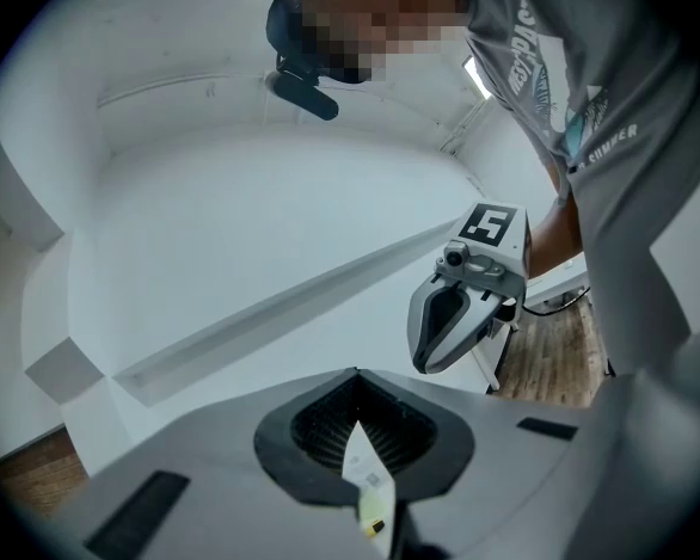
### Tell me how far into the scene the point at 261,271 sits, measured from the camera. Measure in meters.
Measured from the camera, the point at 261,271 is 0.702 meters away.

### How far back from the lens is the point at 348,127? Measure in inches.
The distance between the lens and the point at 348,127 is 64.6 inches.

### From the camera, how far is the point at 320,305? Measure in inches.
From where the picture was taken, the point at 320,305 is about 34.5 inches away.

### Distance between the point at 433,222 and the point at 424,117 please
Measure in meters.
Going straight from the point at 433,222 to the point at 424,117 covers 1.994 meters.

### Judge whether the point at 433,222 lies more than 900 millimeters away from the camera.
Yes.

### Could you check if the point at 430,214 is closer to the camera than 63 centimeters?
No.

